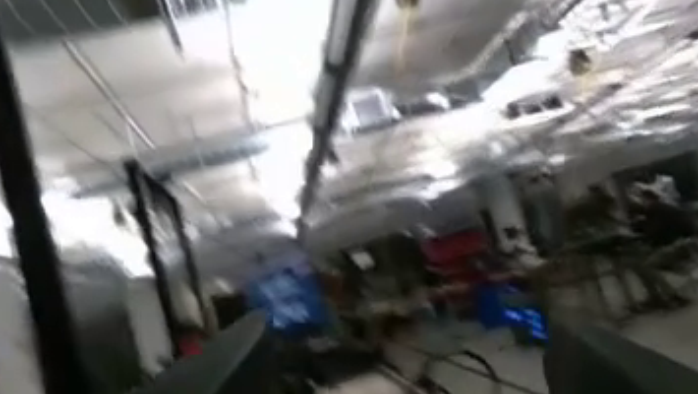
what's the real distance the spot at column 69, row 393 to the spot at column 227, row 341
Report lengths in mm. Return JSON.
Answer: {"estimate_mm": 694}
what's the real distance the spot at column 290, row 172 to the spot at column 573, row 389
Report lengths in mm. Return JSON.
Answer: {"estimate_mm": 5279}
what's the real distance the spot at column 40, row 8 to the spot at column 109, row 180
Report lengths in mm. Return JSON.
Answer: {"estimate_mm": 2563}
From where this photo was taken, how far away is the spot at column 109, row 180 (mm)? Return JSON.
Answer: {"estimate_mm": 4986}
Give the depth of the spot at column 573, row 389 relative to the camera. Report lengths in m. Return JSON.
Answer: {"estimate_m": 0.093}
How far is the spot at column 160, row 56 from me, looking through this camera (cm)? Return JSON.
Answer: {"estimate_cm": 373.2}
